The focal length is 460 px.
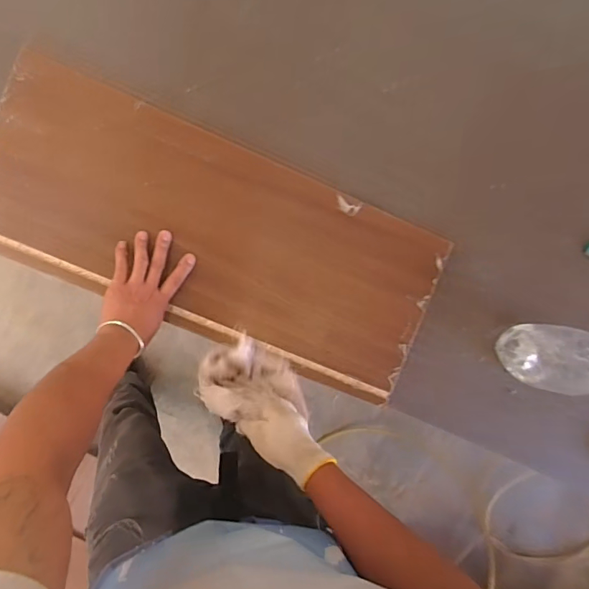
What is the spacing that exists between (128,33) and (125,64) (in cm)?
3.8

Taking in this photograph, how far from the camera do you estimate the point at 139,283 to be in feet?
2.021

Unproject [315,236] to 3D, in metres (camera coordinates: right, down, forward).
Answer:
(0.023, -0.083, 0.708)

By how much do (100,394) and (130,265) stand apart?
0.709 feet

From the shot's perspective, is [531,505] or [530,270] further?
[531,505]

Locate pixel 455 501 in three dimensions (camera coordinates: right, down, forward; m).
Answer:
(0.465, 0.628, 1.467)

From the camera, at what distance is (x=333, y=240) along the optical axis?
0.717 metres

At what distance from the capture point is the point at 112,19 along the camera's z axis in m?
0.617

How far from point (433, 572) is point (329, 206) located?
480 mm

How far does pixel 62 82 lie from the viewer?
0.615 m

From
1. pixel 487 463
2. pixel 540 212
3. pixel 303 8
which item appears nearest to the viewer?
pixel 303 8

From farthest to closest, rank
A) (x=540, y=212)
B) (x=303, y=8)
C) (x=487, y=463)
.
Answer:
(x=487, y=463) > (x=540, y=212) > (x=303, y=8)

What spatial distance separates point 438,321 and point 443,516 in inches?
38.17

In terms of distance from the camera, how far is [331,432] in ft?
4.630

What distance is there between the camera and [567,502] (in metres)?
1.571

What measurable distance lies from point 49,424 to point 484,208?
111.2 centimetres

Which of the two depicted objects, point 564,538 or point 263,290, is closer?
point 263,290

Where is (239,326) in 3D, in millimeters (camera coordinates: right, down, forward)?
(-85, 48, 671)

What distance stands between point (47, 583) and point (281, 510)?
42.4cm

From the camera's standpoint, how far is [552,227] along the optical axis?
1.083 meters

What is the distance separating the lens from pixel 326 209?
71.6 cm

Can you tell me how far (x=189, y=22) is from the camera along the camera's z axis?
639mm

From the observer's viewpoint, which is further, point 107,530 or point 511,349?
point 511,349
